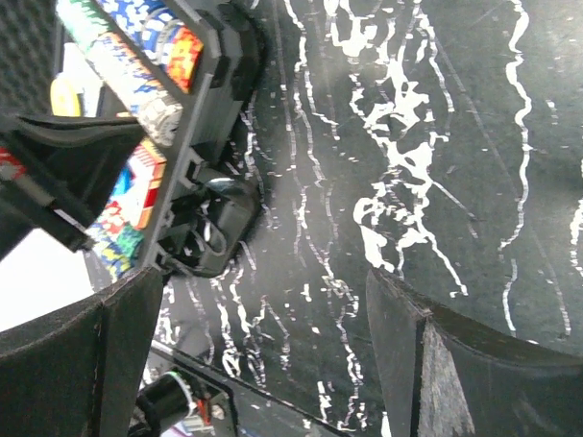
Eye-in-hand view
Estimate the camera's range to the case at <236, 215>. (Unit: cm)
35.7 centimeters
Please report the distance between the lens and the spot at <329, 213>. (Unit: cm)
31.3 centimeters
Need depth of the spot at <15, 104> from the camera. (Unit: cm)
49.4 centimeters
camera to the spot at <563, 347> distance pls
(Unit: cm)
22.8 centimeters
